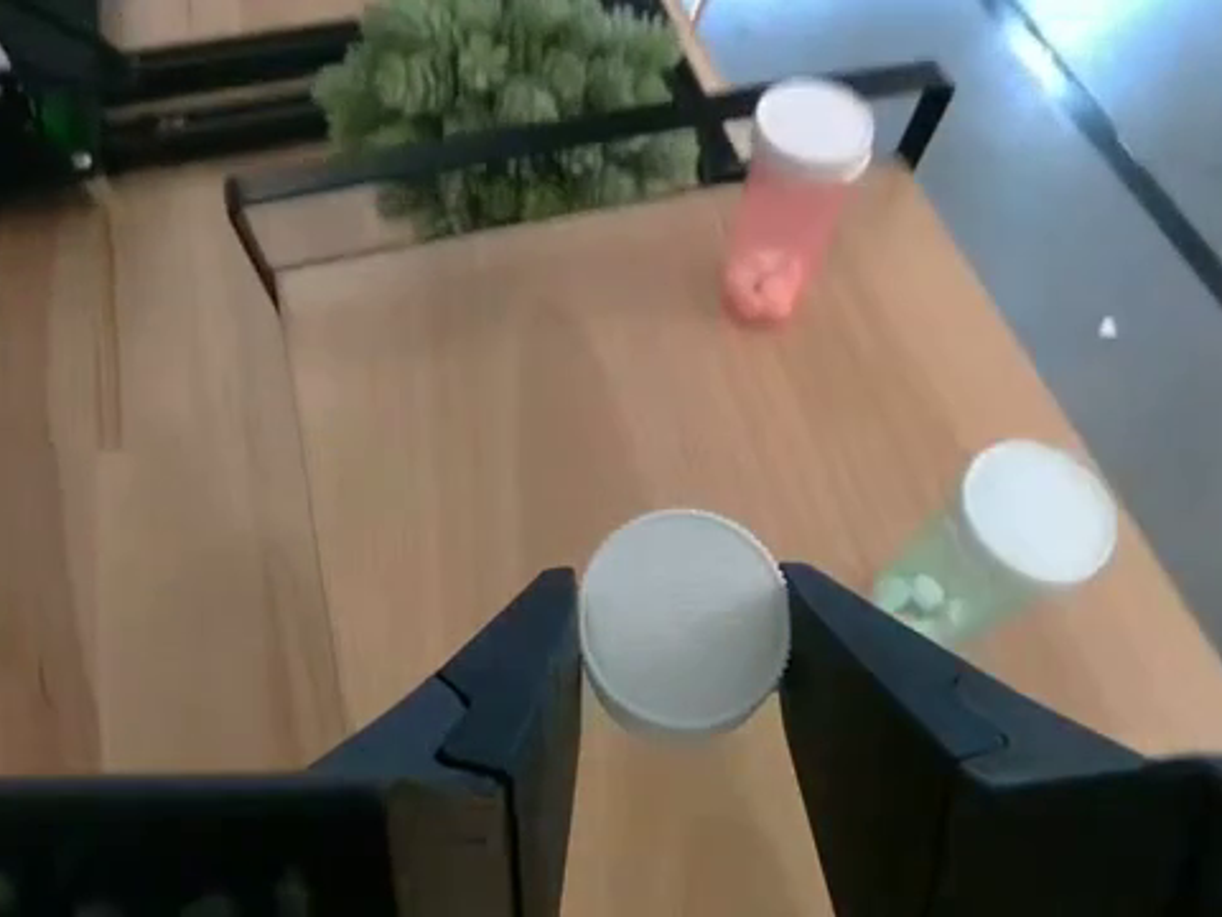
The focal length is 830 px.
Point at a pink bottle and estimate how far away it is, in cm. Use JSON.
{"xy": [810, 118], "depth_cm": 18.3}
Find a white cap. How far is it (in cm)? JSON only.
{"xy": [681, 602], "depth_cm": 9.5}
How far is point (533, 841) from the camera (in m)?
0.070
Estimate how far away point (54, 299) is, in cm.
39.9
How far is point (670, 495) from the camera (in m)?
0.204
